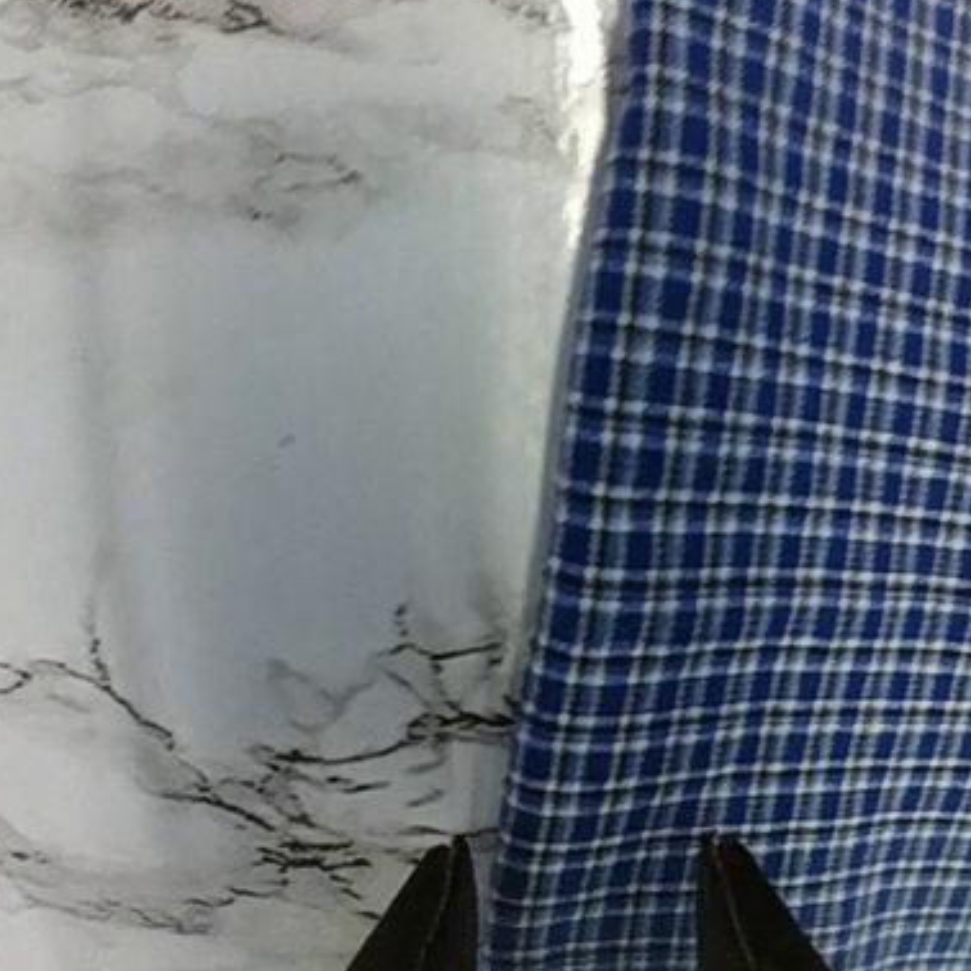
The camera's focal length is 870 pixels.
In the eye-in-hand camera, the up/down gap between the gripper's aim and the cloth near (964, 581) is 1 inch up.
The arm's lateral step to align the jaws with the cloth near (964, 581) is 2 inches to the right.
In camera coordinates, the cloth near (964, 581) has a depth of 4 inches.
